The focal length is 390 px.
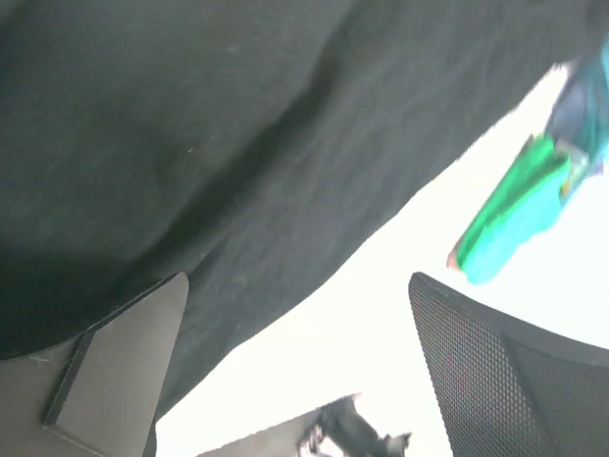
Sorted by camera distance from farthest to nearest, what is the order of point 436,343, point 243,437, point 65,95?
point 243,437 > point 436,343 > point 65,95

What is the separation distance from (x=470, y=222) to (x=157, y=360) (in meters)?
0.50

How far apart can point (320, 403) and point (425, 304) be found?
1.336ft

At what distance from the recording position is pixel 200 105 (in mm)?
119

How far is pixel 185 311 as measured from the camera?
16.0cm

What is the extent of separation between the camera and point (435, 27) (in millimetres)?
191

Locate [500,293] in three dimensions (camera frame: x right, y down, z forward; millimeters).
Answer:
(398, 132, 782)

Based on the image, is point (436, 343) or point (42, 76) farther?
point (436, 343)

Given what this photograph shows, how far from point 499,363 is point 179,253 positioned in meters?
0.11

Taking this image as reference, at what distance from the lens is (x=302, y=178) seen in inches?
6.87

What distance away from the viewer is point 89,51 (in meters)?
0.08

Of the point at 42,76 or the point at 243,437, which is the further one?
the point at 243,437

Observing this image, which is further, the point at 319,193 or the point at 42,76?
the point at 319,193

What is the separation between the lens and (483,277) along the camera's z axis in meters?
0.69

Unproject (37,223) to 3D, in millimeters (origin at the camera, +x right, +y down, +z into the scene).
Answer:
(-70, -1, 98)

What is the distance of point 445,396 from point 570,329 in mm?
781

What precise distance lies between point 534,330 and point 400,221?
0.730 ft

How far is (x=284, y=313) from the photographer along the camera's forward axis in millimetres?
238

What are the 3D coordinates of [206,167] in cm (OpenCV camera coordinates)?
(-3.4, -2.1, 13.4)

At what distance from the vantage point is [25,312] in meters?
0.11

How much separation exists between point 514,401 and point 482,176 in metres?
0.40

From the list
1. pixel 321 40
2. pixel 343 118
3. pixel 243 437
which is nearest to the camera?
pixel 321 40

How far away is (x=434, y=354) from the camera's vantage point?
0.12 meters
